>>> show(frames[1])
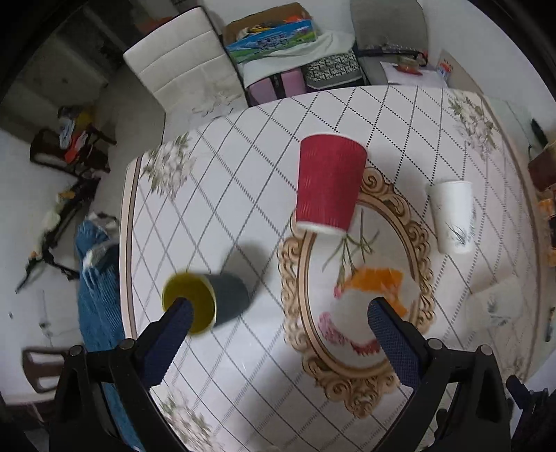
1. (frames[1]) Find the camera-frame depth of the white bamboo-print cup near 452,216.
19.5 cm
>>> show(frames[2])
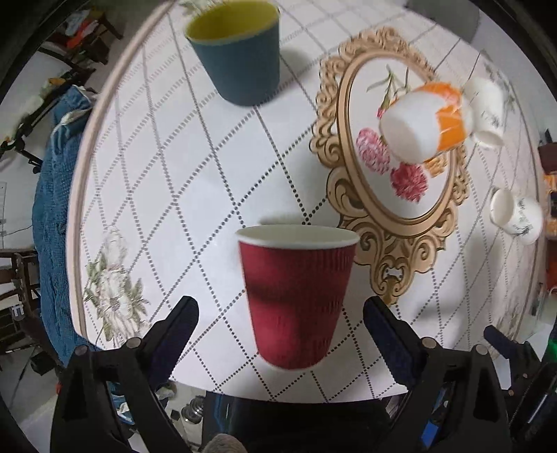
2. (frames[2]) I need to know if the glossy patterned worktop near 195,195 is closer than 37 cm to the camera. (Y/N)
Y
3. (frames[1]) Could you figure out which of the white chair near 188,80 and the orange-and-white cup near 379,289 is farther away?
the white chair
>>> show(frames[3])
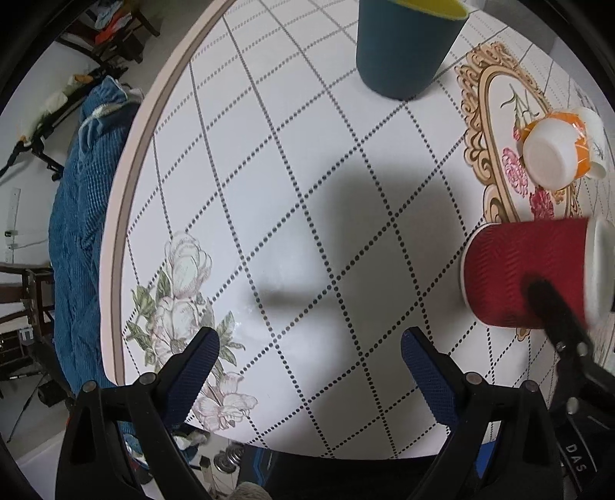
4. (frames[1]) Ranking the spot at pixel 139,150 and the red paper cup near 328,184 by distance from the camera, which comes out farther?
the spot at pixel 139,150
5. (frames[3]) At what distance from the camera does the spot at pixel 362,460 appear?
18.0 cm
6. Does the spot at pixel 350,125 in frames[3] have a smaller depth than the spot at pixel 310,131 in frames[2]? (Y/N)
Y
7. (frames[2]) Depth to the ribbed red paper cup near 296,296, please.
12.4 cm
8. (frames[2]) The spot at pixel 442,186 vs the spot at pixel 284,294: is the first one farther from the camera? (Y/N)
Y
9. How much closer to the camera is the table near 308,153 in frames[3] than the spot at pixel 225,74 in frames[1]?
56.5 cm
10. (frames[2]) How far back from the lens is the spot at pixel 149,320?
21.6 cm
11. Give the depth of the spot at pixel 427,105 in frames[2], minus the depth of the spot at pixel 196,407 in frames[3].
-5.8 cm
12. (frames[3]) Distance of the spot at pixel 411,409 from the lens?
17.1 cm
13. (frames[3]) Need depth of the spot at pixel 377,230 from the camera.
17.1 cm
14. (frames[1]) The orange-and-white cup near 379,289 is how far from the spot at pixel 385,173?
17.6 cm
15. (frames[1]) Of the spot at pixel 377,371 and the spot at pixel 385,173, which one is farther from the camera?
the spot at pixel 385,173
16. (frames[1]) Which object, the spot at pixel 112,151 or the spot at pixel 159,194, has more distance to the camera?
the spot at pixel 112,151
